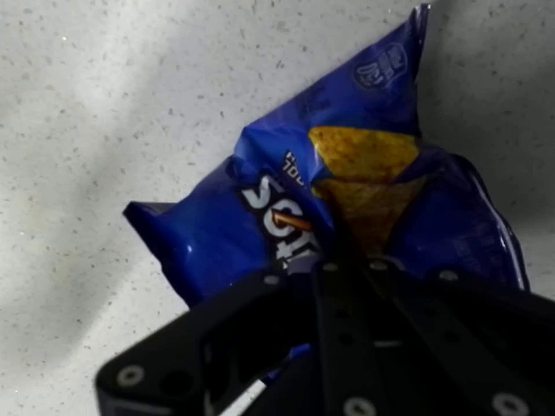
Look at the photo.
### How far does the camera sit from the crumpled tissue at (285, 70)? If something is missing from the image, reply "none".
none

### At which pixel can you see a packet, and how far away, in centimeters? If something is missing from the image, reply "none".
(228, 230), 15.2 centimetres

